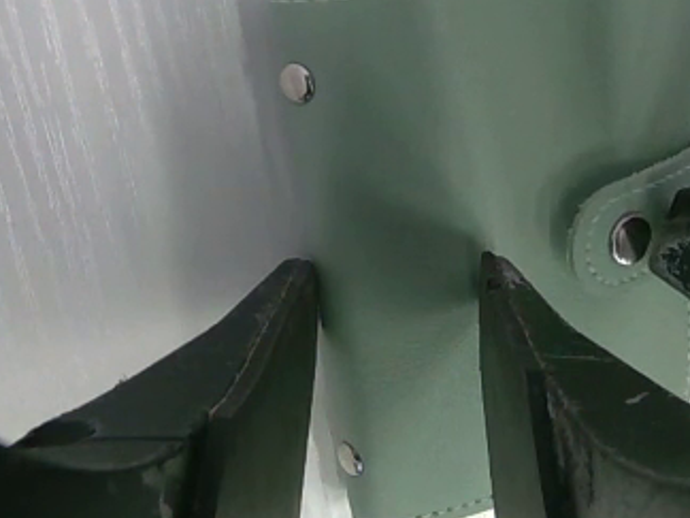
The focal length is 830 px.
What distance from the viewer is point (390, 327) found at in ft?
0.486

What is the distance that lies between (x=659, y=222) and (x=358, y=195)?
59 millimetres

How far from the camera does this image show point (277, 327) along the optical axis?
0.110 metres

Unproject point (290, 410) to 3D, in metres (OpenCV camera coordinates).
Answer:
(-0.007, 0.019, 0.111)

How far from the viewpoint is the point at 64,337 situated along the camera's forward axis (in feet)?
0.468

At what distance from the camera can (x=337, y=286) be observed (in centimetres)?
14.5

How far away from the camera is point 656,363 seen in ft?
0.568

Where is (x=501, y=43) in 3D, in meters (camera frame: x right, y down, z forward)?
(0.026, -0.035, 0.133)

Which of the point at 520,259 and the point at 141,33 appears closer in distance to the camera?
the point at 141,33

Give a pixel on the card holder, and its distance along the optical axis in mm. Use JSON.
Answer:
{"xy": [497, 107], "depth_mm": 137}

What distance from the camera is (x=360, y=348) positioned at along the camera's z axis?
14.9cm

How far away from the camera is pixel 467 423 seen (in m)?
0.162

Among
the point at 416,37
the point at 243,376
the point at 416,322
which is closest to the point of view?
the point at 243,376

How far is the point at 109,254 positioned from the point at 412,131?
5.4 cm

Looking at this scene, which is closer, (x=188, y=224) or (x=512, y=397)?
(x=512, y=397)

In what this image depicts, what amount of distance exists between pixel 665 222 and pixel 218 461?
0.108 metres

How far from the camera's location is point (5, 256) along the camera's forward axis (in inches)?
5.32

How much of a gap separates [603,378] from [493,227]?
0.192 ft
